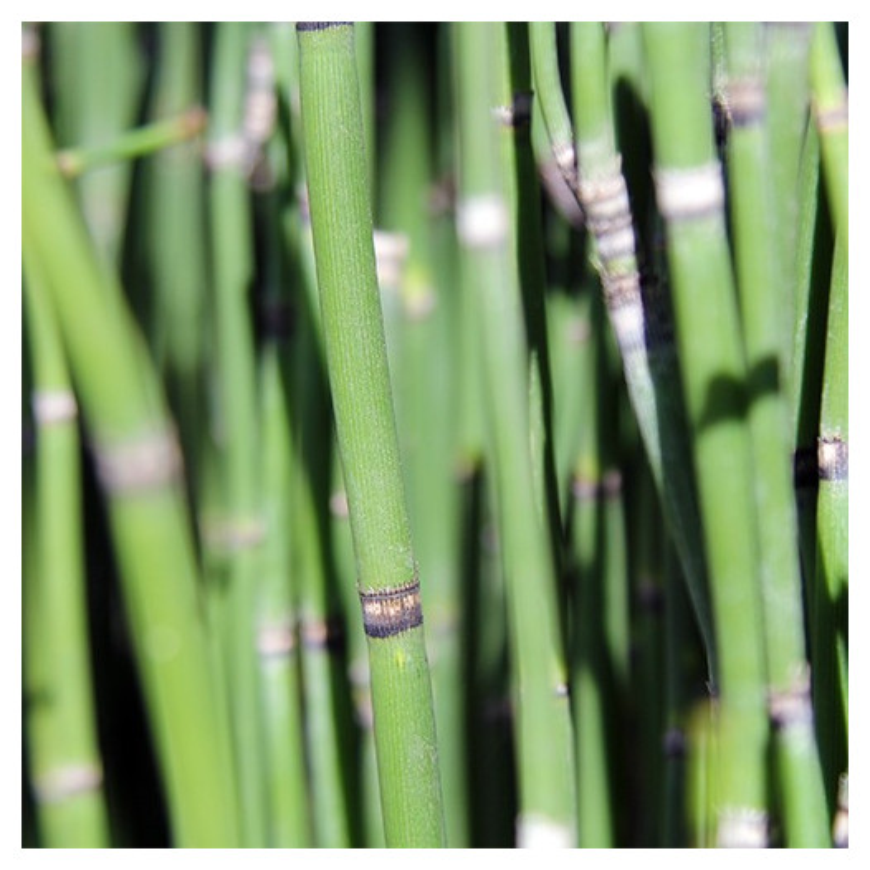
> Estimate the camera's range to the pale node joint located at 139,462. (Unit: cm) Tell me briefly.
Maybe 21.1 cm.
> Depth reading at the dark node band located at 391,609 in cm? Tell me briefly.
I'd estimate 22.5 cm.
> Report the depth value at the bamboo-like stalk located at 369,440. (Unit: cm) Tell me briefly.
Roughly 21.7 cm from the viewpoint.
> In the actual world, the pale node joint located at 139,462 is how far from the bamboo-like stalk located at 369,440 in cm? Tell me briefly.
Roughly 2.9 cm in a straight line.
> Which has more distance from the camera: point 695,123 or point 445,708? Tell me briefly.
Point 445,708 is further.
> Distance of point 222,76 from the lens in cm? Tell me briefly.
Its depth is about 30.9 cm.
